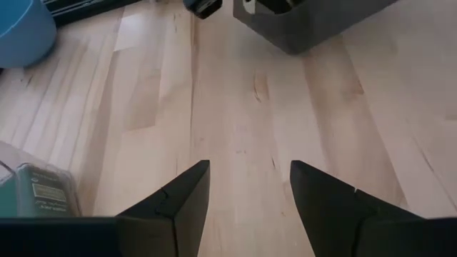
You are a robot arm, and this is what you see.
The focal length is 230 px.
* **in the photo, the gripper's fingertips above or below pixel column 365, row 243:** Above
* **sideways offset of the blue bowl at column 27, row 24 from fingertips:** Left by 32 centimeters
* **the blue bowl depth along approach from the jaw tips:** 29 centimeters
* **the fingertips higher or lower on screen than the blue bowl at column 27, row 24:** Lower
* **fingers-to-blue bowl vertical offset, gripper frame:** Up by 9 centimeters
